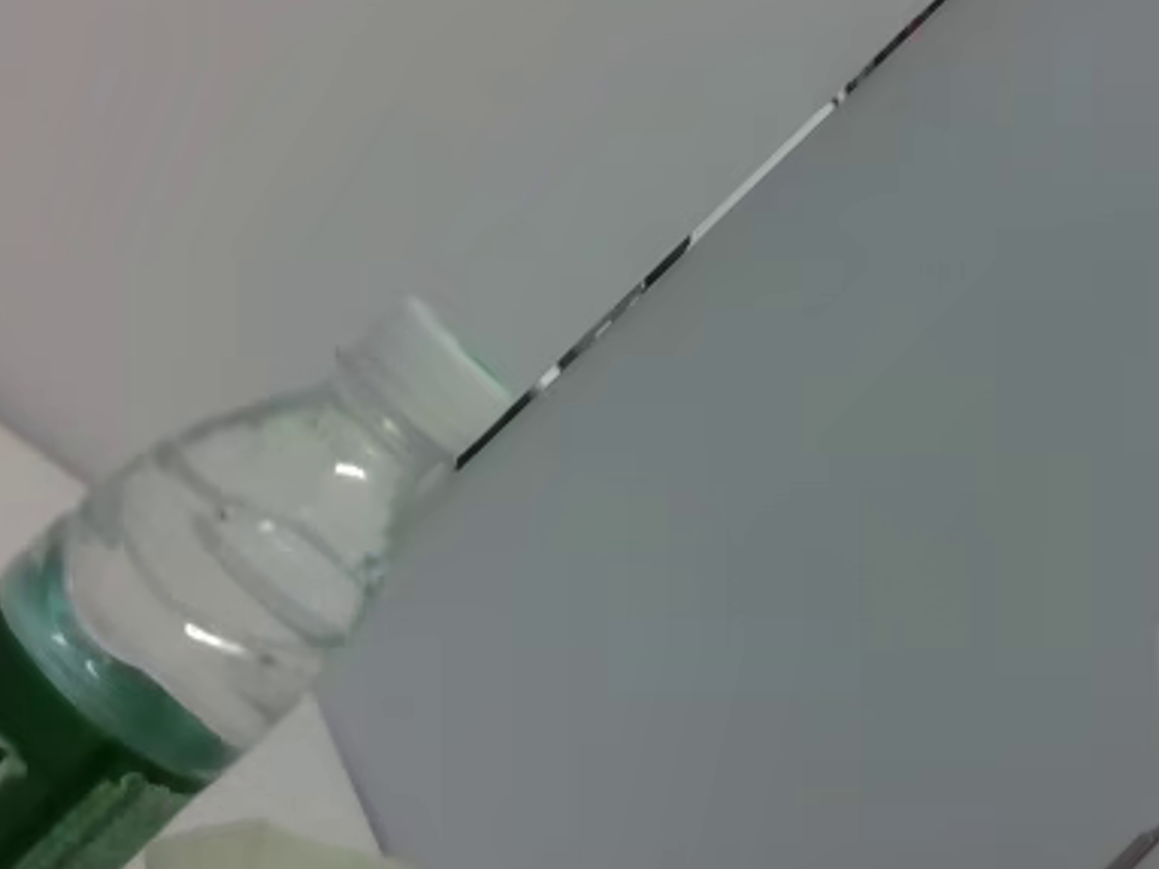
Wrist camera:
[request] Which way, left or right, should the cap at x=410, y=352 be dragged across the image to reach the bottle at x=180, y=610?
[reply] Left
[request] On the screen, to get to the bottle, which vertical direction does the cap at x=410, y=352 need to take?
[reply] Down
